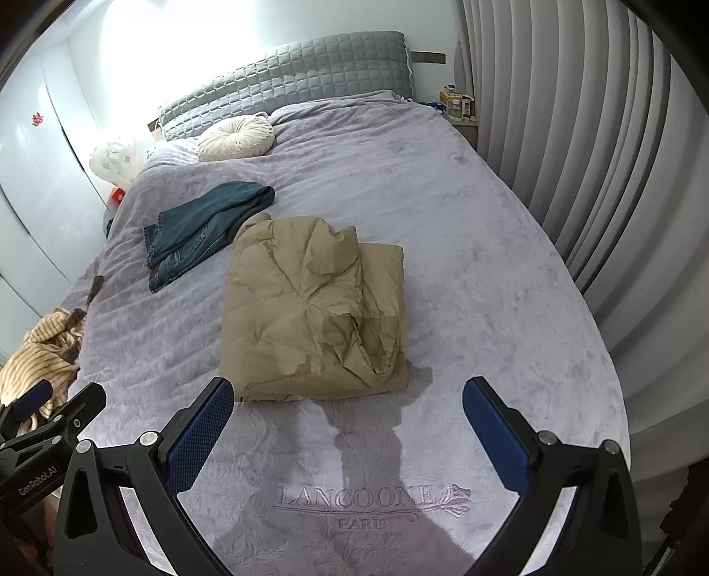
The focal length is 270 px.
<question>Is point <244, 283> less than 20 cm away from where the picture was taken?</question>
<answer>no</answer>
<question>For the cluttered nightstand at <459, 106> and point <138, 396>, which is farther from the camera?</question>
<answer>the cluttered nightstand at <459, 106></answer>
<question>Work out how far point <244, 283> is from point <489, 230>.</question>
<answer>52.4 cm</answer>
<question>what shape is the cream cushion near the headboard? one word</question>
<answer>round</answer>
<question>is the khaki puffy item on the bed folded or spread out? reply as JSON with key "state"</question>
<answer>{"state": "folded"}</answer>
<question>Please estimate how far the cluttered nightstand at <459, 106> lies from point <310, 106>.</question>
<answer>87.3 cm</answer>
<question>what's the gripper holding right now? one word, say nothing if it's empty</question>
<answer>nothing</answer>
